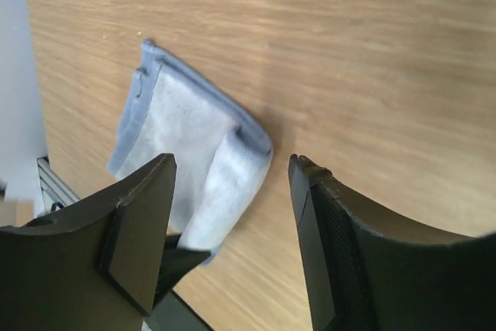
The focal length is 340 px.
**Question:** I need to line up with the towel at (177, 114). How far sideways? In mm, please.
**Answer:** left: 56

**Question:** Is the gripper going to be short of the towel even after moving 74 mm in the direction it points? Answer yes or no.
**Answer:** Yes

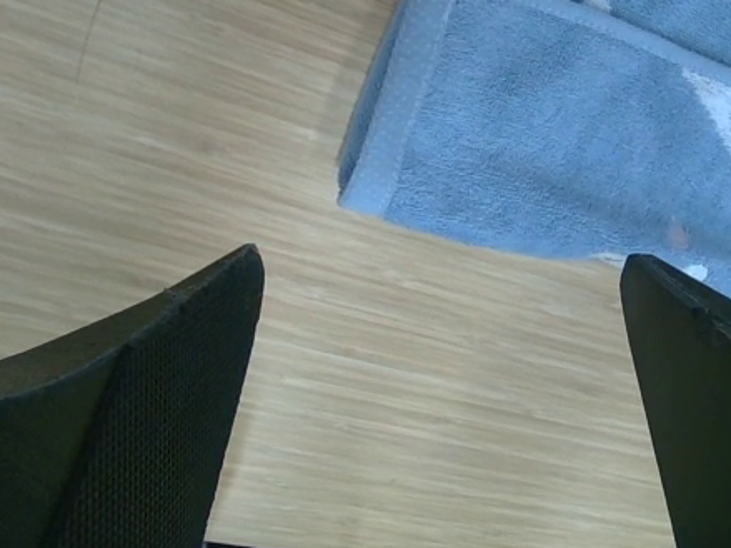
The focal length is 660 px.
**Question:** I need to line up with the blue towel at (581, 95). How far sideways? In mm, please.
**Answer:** right: 51

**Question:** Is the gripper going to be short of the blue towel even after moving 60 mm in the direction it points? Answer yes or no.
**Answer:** Yes

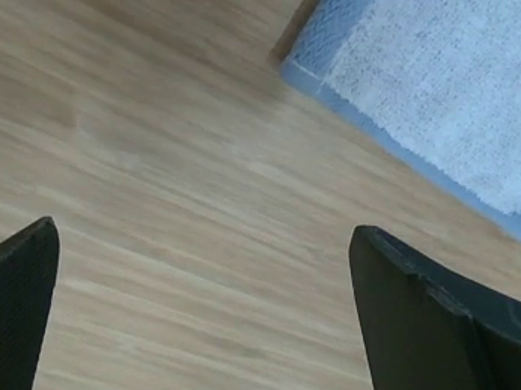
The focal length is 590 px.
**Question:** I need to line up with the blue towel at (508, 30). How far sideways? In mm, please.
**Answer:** right: 90

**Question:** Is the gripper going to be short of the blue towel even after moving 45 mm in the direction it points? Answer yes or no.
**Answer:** Yes

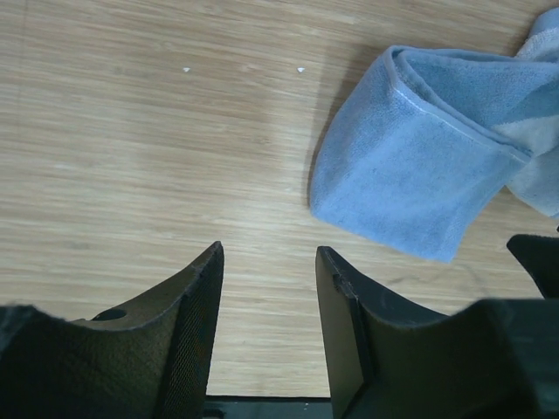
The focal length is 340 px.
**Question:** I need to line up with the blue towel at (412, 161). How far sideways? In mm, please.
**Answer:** right: 97

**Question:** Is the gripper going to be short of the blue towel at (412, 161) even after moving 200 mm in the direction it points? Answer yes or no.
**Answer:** No

